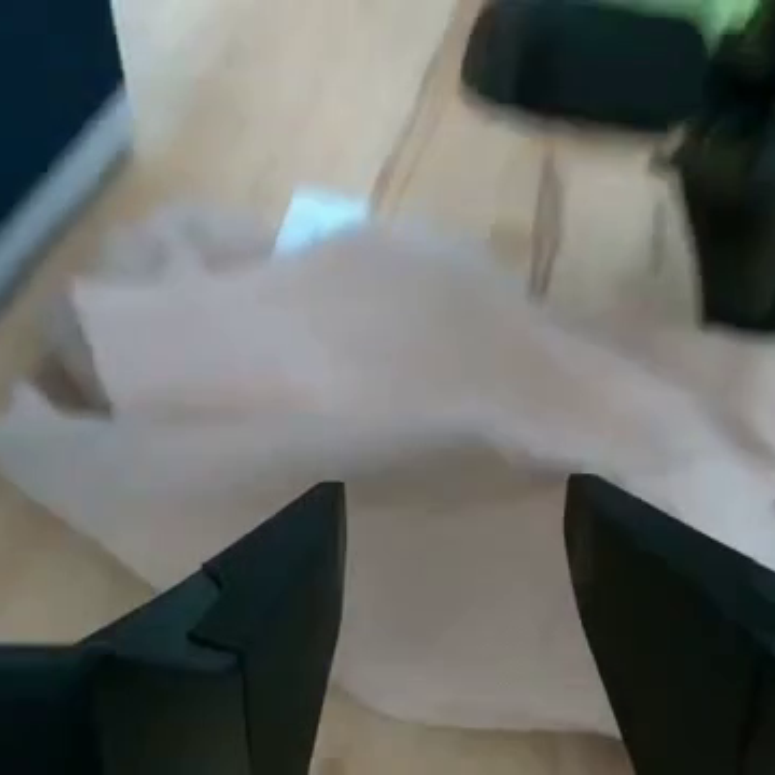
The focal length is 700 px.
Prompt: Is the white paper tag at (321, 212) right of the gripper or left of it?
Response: left

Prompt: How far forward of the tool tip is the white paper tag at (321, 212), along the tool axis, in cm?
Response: 16.5

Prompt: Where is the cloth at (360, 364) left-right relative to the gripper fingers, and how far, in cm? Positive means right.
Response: -2.2

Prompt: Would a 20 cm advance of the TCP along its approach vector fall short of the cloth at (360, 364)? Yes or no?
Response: no

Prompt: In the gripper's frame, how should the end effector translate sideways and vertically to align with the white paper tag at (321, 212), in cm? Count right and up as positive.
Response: (-3.8, 3.1)

